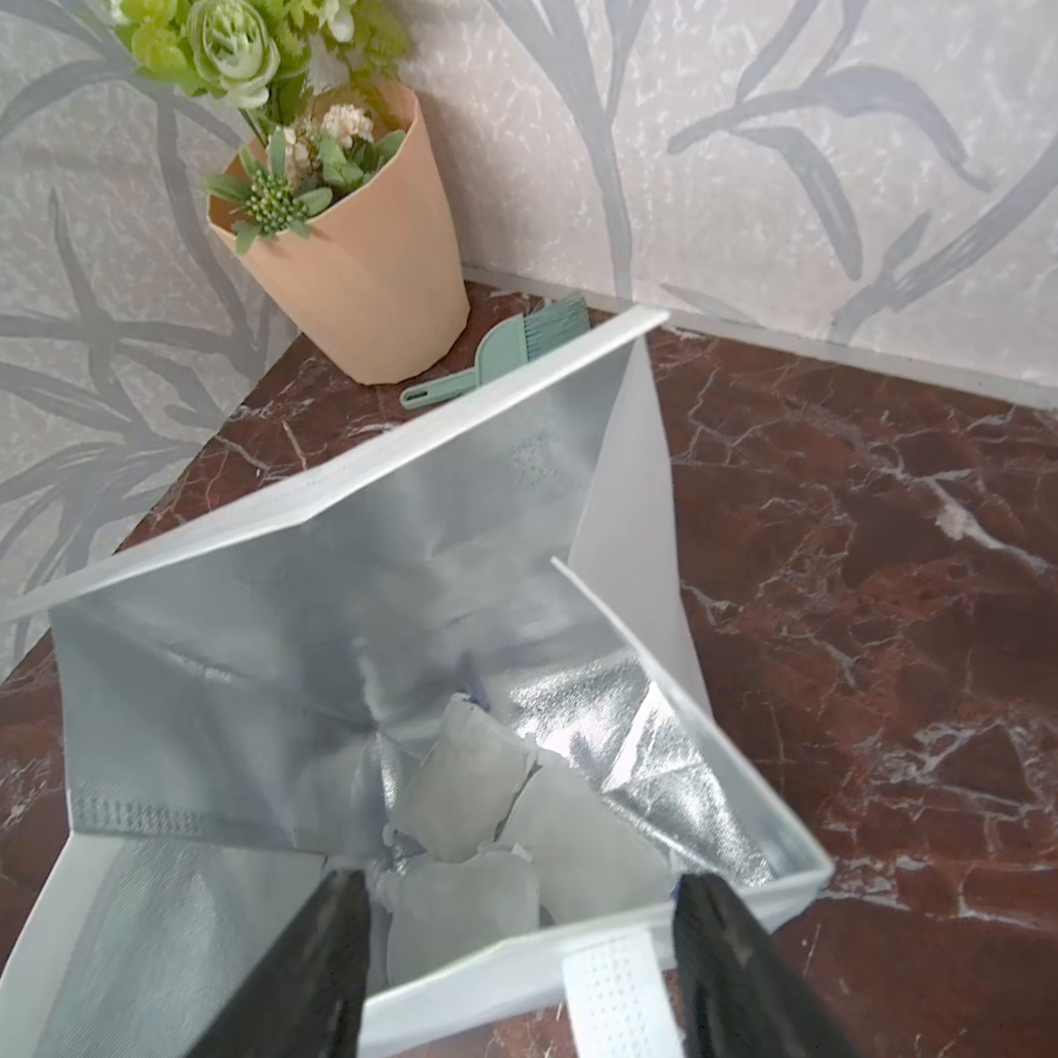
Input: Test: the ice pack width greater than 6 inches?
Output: no
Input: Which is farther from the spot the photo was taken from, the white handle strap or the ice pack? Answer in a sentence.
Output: Between the white handle strap and the ice pack, the more distant from the lens is the ice pack.
